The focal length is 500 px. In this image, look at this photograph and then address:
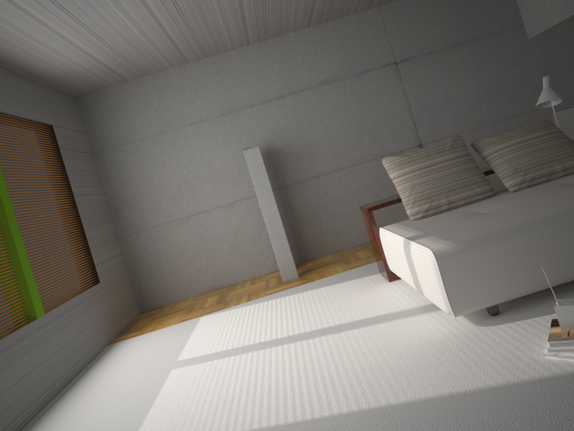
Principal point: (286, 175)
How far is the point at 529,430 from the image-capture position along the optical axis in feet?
6.24

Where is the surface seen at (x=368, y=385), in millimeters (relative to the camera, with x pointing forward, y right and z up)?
(2673, 440, -1132)

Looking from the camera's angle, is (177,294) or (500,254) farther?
(177,294)

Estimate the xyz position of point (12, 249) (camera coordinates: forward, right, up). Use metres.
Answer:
(4.30, -2.39, -0.64)

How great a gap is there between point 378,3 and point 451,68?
55.0 inches

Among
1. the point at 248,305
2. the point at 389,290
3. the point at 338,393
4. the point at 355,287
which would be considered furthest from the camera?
the point at 248,305

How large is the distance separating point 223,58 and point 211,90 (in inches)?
18.9

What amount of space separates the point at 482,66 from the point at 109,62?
5.05 m

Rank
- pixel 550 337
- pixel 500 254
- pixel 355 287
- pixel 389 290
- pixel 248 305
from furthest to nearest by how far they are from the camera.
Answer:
1. pixel 248 305
2. pixel 355 287
3. pixel 389 290
4. pixel 500 254
5. pixel 550 337

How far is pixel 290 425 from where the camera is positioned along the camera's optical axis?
8.23ft

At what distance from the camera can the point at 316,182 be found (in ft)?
22.9

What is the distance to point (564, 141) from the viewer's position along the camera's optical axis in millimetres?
4352

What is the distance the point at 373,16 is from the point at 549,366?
223 inches

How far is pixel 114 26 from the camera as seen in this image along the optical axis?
4.94 metres

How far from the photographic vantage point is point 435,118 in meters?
7.03

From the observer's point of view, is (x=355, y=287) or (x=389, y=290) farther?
(x=355, y=287)

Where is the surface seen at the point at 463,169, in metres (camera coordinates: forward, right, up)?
(4.37, 1.56, 0.05)

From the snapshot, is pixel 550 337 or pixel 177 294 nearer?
pixel 550 337

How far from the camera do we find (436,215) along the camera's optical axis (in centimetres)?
425

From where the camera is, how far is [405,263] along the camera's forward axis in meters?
3.76

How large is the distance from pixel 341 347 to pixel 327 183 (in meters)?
3.80

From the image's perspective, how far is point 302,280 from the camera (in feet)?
19.1

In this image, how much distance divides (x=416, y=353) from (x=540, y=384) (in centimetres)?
79
